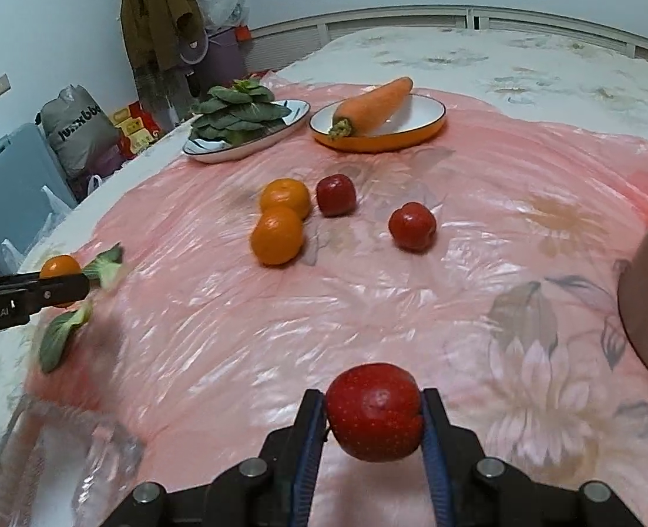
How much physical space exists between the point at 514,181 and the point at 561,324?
0.159 metres

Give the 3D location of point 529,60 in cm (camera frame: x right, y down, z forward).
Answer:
(46.0, -50.3, 66.1)

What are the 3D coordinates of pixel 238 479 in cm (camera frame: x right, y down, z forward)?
(-2.1, 4.8, 7.1)

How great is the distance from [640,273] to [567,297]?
5.9cm

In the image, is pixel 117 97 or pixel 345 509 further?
pixel 117 97

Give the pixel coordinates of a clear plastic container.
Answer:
(58, 475)

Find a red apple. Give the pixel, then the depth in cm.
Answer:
(373, 419), 9.4 cm

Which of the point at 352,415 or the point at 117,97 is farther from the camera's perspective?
the point at 117,97

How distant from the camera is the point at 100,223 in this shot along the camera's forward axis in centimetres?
39.7

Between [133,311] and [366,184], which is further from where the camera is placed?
[366,184]

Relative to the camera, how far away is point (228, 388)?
0.196m

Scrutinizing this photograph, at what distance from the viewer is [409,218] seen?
0.246m

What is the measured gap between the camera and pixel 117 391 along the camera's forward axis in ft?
0.711

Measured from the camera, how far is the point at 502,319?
191mm

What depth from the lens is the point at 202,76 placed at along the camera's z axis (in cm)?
182.6

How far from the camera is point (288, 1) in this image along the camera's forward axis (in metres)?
1.670

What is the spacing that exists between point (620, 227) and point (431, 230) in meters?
0.174

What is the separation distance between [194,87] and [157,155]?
161.0 cm

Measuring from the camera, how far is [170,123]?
1761 millimetres
